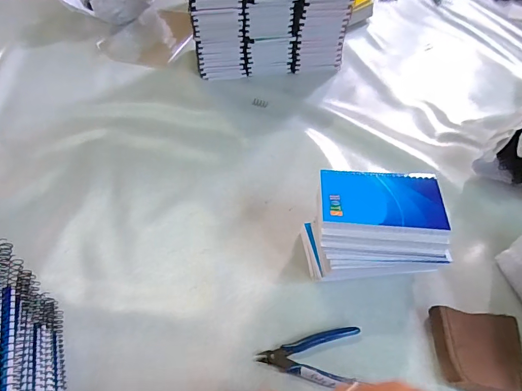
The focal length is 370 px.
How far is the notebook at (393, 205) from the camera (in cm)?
41.3
